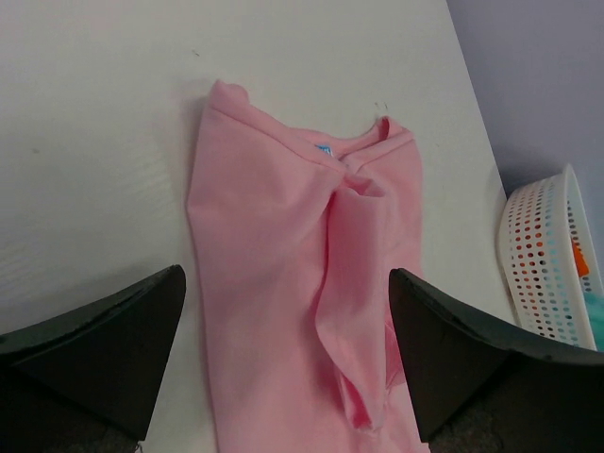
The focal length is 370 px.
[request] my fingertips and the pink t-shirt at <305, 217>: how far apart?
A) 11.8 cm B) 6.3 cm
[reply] B
